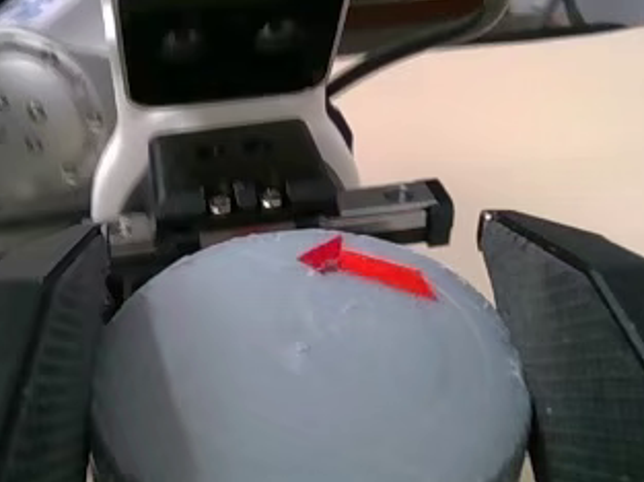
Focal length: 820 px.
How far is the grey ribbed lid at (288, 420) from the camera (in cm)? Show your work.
Real span ≈ 4.4 cm
Opposite edges: (93, 420), (527, 420)
Span in the image = 527 - 93 = 434 px
Depth = focal length × real span / span in the image = 820 × 4.4 / 434 = 8.3 cm
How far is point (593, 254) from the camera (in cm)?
8.0
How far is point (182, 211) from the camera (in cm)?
15.7
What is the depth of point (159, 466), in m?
0.078
